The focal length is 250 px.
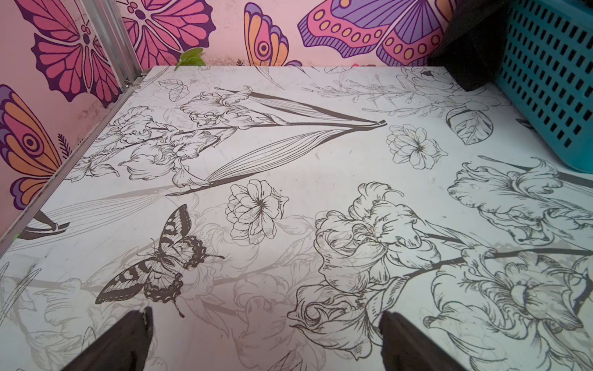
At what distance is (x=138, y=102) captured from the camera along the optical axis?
0.315 meters

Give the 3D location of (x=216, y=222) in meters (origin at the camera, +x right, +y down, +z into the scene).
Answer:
(-0.070, 0.029, 0.205)

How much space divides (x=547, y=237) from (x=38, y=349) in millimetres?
366

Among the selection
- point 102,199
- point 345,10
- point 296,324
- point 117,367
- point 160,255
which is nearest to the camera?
point 117,367

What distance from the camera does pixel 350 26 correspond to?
1.205 ft

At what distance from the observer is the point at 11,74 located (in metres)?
0.229

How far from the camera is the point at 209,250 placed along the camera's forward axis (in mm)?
189

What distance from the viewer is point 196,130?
11.04 inches

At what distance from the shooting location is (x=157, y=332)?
0.151m

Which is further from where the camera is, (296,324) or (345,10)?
(345,10)

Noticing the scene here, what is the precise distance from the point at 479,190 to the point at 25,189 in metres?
0.470

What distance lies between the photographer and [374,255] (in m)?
0.195

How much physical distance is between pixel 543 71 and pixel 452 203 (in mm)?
169

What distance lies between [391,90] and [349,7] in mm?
123

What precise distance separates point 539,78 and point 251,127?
295 millimetres

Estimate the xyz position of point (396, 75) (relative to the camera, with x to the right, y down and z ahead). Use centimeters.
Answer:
(13.7, -14.5, 36.8)

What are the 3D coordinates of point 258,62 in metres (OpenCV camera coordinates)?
(-0.064, -0.186, 0.396)

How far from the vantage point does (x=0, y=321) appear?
0.476 ft

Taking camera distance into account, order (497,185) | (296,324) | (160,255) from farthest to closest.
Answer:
(497,185) → (160,255) → (296,324)

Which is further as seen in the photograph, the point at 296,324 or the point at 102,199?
the point at 102,199

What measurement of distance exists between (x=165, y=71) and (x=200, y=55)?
0.062 meters

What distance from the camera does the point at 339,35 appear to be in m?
0.374

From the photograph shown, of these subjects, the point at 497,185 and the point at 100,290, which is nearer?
the point at 100,290
